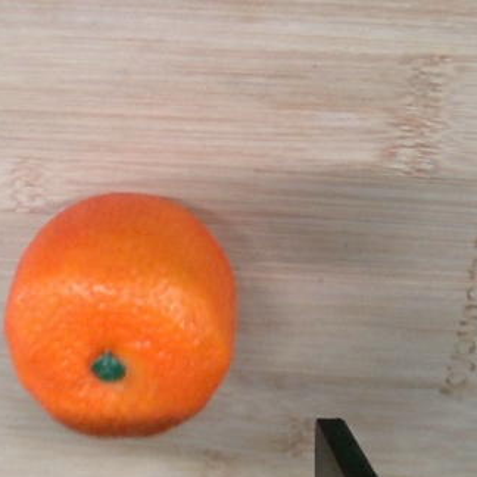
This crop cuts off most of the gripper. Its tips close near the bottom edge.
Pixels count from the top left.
**Is the board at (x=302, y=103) sitting left or right of the fingertips?**
Horizontally, the board is offset from the gripper to the right.

**How far to the left or right of where the gripper is pointing is the orange?**
To line the gripper up with the orange, it needs to move 0.6 cm left.

**Along the gripper frame's vertical axis, how far is the orange from where the gripper points?**
To line the gripper up with the orange in its own frame, it must move 4.6 cm up.

**In the wrist camera image, does the gripper need to move up or down to point straight at the board?**
To aim directly at the board, the end effector must shift, in its own camera frame, up.

**Need depth of the orange from the camera.**
The distance from the camera to the orange is 14.3 cm.

